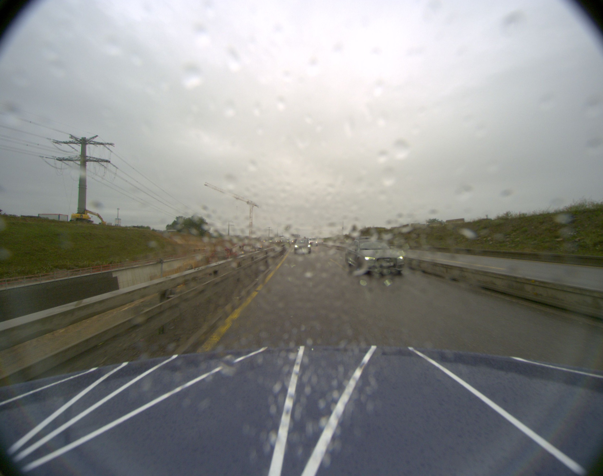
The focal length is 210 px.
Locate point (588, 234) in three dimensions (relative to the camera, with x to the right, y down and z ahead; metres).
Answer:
(19.65, -0.40, 14.54)

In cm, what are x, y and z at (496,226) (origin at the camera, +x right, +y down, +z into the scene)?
(2242, -165, 2454)

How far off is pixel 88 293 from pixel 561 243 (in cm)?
6255

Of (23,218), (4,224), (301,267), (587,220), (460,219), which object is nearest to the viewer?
(301,267)

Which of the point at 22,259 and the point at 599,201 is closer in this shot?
the point at 599,201

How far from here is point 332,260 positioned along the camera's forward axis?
15.4 meters

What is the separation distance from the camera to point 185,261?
70.8 meters

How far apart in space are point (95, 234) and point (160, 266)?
16162 millimetres

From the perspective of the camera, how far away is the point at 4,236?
35986 mm

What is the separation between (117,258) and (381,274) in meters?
61.4

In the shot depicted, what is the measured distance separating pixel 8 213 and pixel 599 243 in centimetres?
8820

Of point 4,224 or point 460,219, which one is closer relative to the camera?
point 460,219

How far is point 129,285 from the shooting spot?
47.0 meters

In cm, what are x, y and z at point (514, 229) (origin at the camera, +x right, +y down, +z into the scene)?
(2189, -116, 2194)

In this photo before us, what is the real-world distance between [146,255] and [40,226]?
776 inches

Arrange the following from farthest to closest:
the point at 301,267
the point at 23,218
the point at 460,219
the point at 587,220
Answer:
1. the point at 23,218
2. the point at 460,219
3. the point at 587,220
4. the point at 301,267

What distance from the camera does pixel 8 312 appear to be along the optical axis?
90.6 ft

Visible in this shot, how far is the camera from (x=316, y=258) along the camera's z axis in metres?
16.8

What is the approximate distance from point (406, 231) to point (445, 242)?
12678mm

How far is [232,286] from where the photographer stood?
5626 mm

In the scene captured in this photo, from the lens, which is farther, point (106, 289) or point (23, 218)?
point (23, 218)

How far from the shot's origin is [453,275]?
7172 millimetres

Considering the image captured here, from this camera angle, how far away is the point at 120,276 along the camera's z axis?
45.1m
